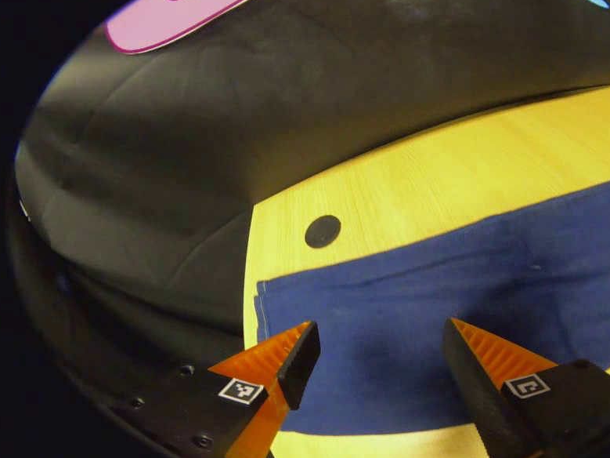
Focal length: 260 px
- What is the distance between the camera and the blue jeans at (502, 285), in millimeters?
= 158
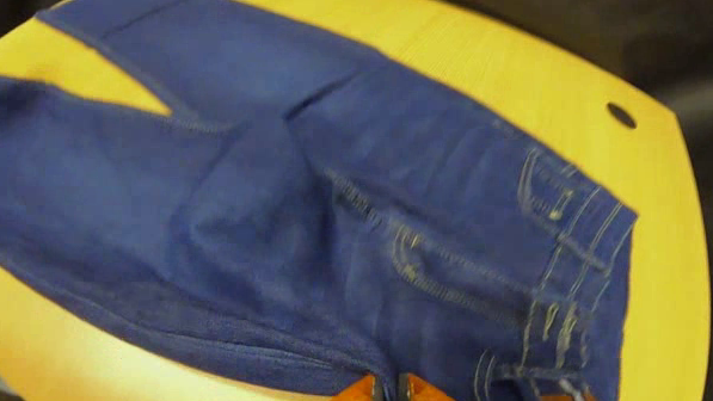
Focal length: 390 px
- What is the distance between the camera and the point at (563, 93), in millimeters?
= 449
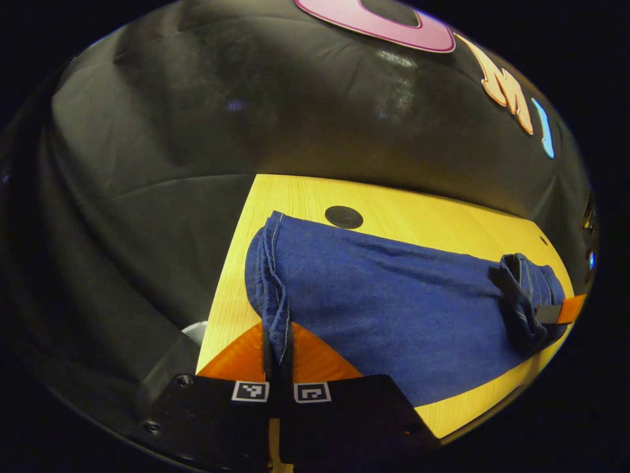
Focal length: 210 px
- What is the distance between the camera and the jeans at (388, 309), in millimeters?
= 169
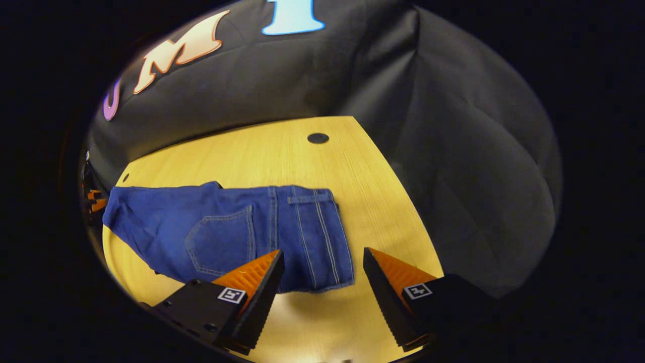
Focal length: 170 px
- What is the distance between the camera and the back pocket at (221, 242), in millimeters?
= 182
